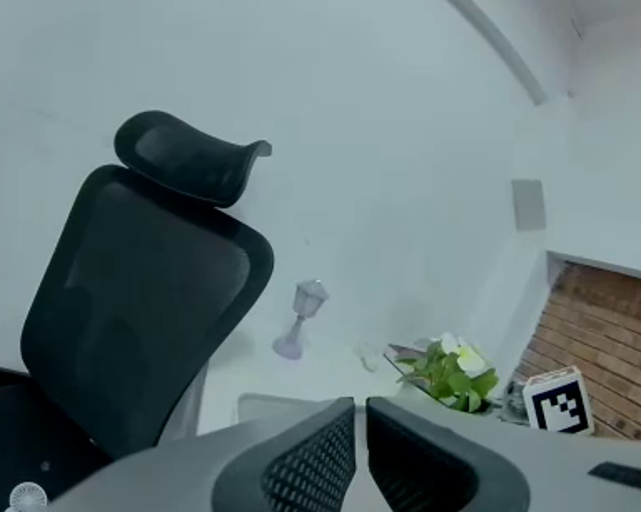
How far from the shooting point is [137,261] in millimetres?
407

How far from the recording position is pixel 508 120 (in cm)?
82.6

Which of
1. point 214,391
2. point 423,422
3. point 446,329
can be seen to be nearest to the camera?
point 423,422

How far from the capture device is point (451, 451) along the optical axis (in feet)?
0.17

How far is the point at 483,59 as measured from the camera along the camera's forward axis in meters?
0.75

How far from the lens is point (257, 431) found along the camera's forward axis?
0.07 meters

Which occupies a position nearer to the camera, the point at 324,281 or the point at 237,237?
the point at 237,237

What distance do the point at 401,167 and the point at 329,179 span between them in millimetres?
235

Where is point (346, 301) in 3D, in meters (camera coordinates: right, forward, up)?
(0.077, 0.750, -0.137)

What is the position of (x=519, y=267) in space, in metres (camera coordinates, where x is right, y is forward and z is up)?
(0.819, 0.849, -0.036)

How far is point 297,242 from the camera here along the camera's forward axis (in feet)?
2.25

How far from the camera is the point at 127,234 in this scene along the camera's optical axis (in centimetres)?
42.1

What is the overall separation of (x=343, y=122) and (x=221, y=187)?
440 mm

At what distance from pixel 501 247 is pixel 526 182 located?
296mm

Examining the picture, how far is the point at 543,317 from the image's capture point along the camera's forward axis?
2.736 feet

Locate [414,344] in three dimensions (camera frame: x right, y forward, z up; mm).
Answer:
(346, 854, -329)

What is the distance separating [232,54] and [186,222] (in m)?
0.47

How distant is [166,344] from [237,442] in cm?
38.0

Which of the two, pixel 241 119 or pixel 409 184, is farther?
pixel 409 184

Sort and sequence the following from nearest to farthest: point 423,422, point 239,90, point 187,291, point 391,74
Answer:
point 423,422 < point 187,291 < point 239,90 < point 391,74

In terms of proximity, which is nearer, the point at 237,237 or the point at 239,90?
the point at 237,237

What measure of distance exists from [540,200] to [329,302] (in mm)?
923

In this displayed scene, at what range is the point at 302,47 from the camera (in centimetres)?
59.2
